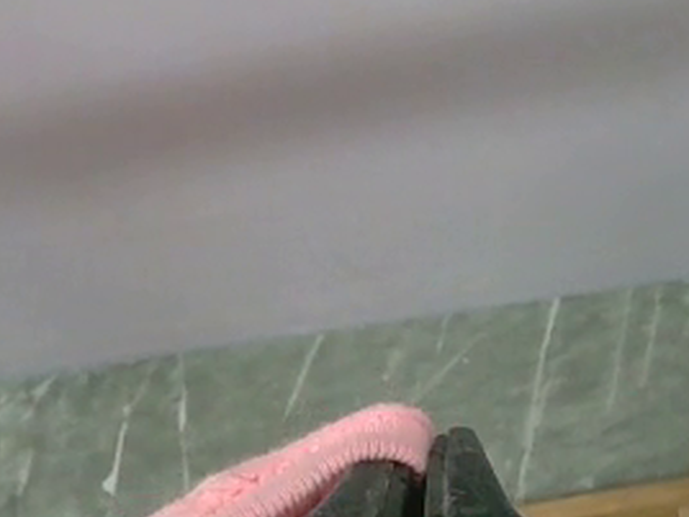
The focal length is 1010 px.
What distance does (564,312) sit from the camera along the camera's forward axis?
23.97 inches

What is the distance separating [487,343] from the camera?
1.995 ft

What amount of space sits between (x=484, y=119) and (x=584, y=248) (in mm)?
114

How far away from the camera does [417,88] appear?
51.3 cm

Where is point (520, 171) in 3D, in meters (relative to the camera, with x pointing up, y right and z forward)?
(0.048, 0.097, 0.549)

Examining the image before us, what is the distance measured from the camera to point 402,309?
0.631 m

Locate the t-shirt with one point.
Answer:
[250, 497]

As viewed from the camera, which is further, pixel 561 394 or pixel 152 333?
pixel 152 333

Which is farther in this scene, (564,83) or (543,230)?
(543,230)

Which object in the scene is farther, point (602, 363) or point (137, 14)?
point (602, 363)

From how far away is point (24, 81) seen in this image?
1.706 ft

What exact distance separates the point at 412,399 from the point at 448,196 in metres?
0.122

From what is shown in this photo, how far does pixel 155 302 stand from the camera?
633 mm

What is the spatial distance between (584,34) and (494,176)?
0.322 feet

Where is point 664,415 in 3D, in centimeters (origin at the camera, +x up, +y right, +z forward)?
(-8.7, 17.8, 54.3)

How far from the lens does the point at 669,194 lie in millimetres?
555

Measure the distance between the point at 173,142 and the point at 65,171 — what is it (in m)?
0.063

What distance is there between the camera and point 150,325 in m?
0.649
